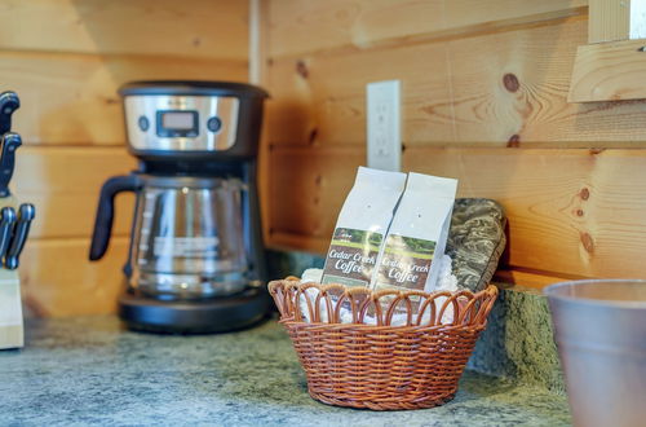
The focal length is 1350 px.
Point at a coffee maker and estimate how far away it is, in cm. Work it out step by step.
Position in the image: (190, 208)
Edge pixels: (190, 82), (190, 333)
Size in pixels = 333 - 82 = 251 px
Actual size ≈ 33.9 cm
Depth = focal length · actual size / size in pixels = 1350 · 33.9 / 251 = 182.3 cm
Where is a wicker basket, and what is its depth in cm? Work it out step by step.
Position in the image: (380, 343)
Edge pixels: (290, 335), (473, 346)
Size in pixels = √((473 - 290)² + (346 - 335)²) = 183 px
Actual size ≈ 19.5 cm
Depth = focal length · actual size / size in pixels = 1350 · 19.5 / 183 = 143.9 cm
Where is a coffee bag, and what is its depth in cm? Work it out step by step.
Position in the image: (362, 227)
Edge pixels: (340, 282), (384, 171)
Size in pixels = √((384 - 340)² + (282 - 171)²) = 119 px
Actual size ≈ 13.2 cm
Depth = focal length · actual size / size in pixels = 1350 · 13.2 / 119 = 149.7 cm
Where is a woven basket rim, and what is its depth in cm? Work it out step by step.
Position in the image: (371, 295)
Edge pixels: (275, 300), (490, 308)
Size in pixels = √((490 - 275)² + (308 - 300)²) = 215 px
Actual size ≈ 23.2 cm
Depth = focal length · actual size / size in pixels = 1350 · 23.2 / 215 = 145.7 cm
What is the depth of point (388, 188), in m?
1.507
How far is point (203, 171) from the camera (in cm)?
187.2
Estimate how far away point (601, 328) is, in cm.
124.3
